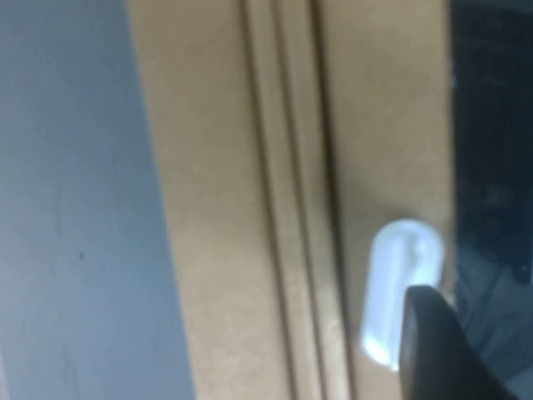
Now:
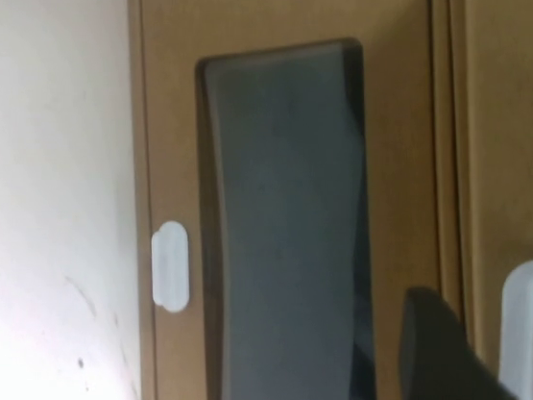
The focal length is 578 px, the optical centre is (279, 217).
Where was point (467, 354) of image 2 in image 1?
on the gripper
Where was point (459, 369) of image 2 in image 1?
on the gripper
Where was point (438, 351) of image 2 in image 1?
on the gripper
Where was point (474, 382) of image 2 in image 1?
on the gripper
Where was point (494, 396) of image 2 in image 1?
on the gripper
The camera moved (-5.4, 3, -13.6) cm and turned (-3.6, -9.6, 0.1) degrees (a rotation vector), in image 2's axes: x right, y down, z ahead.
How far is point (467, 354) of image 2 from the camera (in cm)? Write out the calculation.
In image 1: it moves with the camera, so can't triangulate
Estimated depth ≈ 8.2 cm
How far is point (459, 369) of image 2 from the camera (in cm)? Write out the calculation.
In image 1: it moves with the camera, so can't triangulate
Estimated depth ≈ 7.7 cm
